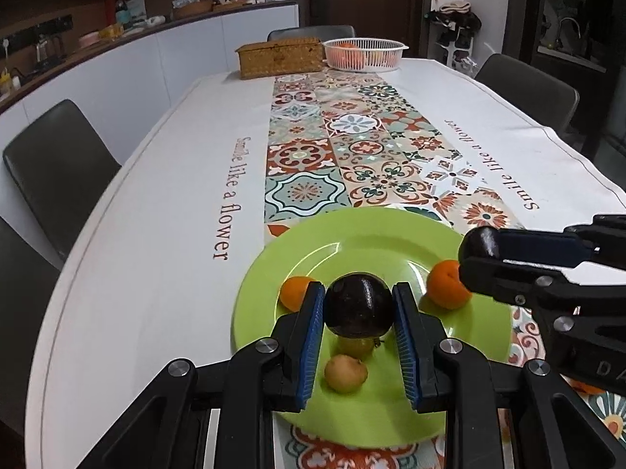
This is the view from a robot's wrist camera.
Operator: Should the camera swing right or left to bring the orange located at (446, 288) toward the centre of the view?
Robot: Right
Operator: To get the dark fruit located at (357, 301) sharp after focusing on the orange located at (446, 288), would the focus have to move farther out?
Robot: No
